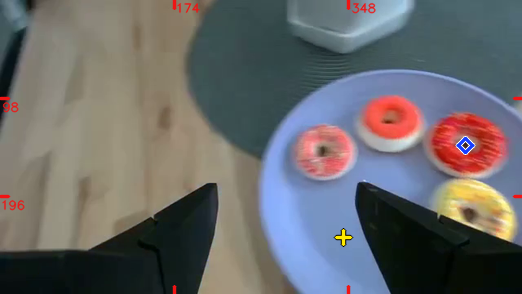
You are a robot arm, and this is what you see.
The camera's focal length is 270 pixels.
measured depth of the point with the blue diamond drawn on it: 188 millimeters.
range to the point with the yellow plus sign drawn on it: 207 millimeters.
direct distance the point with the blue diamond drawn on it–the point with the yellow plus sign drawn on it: 111 millimeters.
